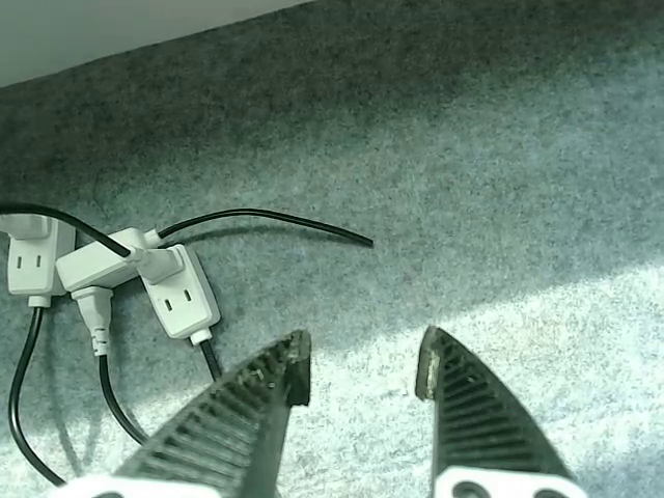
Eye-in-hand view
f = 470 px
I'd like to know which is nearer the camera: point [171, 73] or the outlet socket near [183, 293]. The outlet socket near [183, 293]
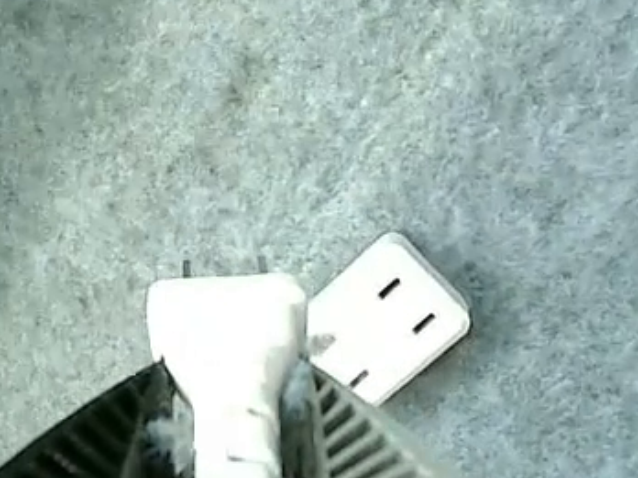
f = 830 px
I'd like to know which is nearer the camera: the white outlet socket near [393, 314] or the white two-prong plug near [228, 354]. The white two-prong plug
